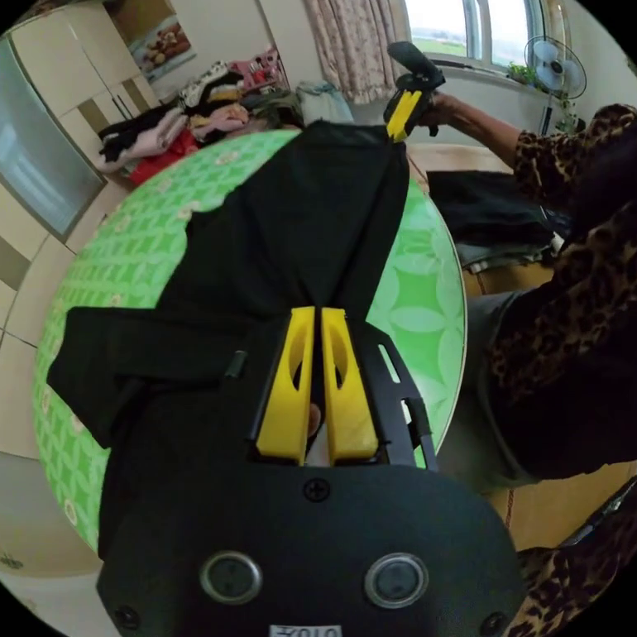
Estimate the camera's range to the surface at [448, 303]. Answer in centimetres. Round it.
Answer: 24 centimetres
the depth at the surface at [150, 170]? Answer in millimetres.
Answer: 818 millimetres
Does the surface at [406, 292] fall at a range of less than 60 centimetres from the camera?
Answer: Yes
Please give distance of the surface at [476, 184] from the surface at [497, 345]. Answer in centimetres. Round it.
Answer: 50 centimetres
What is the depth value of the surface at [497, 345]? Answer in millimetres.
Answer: 344 millimetres
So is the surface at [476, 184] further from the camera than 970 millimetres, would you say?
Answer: No
